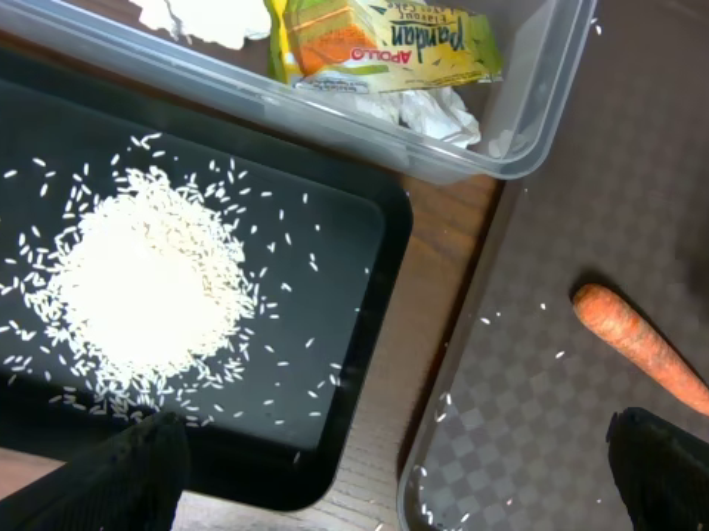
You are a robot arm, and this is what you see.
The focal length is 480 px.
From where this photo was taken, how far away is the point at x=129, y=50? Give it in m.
~0.217 m.
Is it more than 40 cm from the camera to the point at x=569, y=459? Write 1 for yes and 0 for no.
0
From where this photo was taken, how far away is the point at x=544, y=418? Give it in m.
~0.300 m.
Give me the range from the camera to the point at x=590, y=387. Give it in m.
~0.301 m.
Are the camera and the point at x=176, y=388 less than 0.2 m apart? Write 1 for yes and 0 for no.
0
